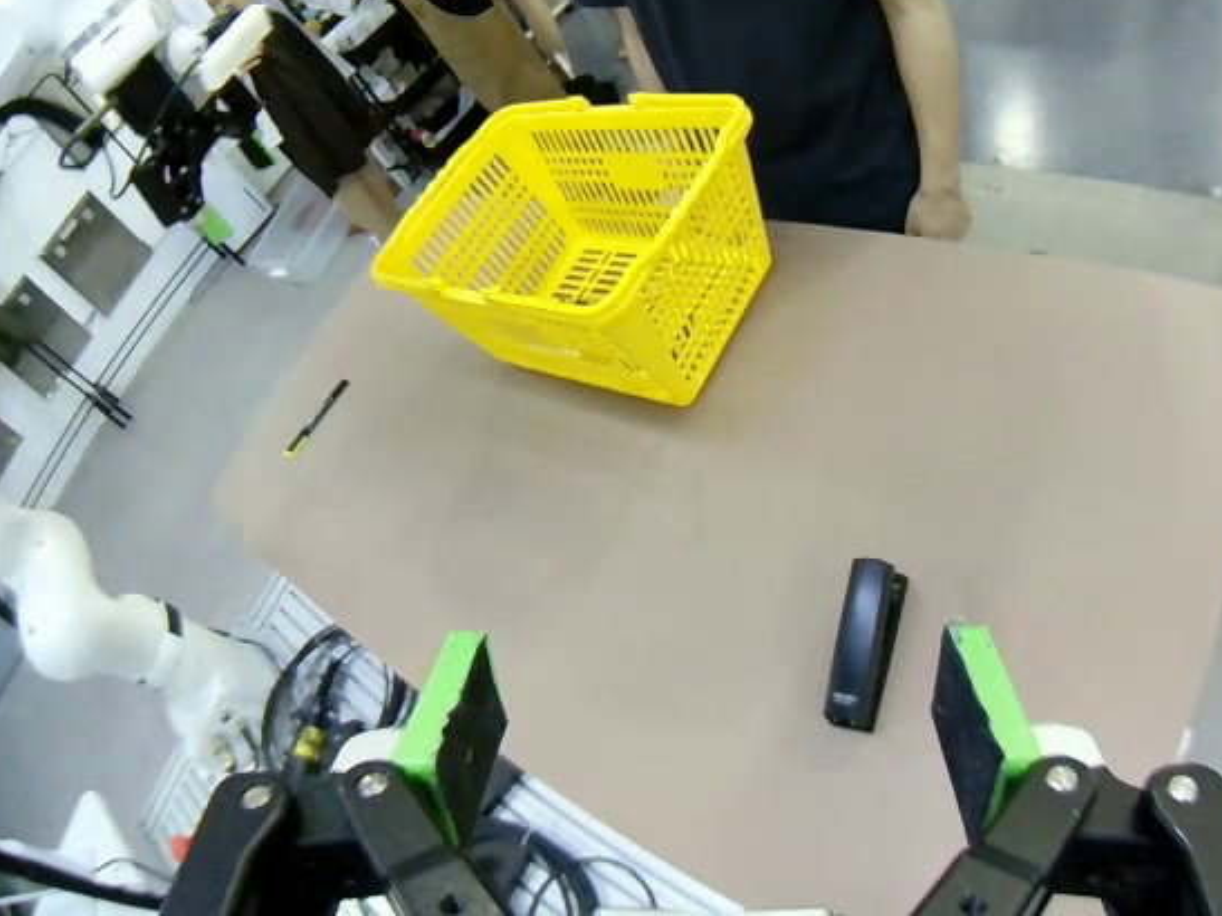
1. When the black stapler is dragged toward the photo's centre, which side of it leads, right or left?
left
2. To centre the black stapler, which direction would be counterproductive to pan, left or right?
left
